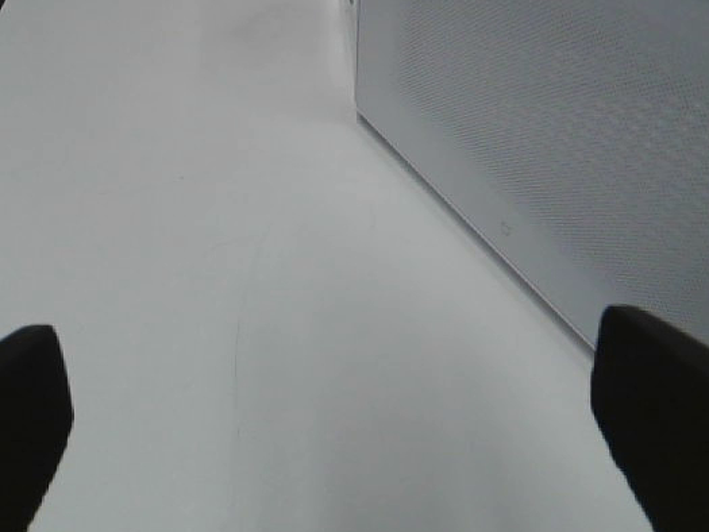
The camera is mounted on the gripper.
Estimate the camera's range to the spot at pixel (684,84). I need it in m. 0.264 m
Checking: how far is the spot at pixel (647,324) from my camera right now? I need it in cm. 11.2 cm
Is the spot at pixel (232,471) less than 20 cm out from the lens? no
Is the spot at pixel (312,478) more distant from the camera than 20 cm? yes
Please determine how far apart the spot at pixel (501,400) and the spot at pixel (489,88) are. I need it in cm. 17.0 cm
